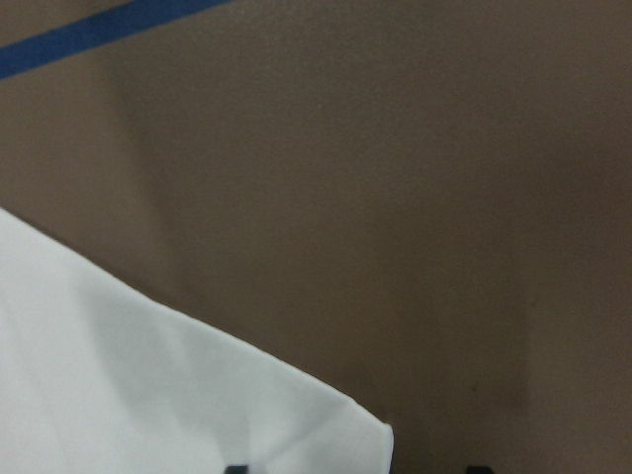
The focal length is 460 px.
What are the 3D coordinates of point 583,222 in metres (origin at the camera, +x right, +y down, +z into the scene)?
(0.087, -0.004, 0.150)

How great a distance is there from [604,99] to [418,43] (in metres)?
0.06

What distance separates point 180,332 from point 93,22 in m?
0.11

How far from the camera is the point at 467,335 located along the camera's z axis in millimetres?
155

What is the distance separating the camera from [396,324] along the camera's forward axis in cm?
15.7

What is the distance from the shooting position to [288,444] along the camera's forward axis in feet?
0.52

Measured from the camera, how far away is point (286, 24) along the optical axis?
0.491ft

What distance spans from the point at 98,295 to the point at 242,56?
0.10 metres

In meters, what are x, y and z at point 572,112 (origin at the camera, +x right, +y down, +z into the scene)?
(0.082, -0.040, 0.147)

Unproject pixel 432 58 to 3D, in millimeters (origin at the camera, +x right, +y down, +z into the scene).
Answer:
(37, -57, 148)

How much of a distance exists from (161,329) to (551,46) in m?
0.16

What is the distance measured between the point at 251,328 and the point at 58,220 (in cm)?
7.8

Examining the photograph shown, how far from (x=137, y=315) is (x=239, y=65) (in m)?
0.09

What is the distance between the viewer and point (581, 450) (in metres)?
0.16

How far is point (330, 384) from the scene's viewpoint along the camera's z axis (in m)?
0.16

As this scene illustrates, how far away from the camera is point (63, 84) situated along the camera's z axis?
15.6 cm

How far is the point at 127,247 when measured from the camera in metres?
0.16

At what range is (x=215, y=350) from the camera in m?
0.16
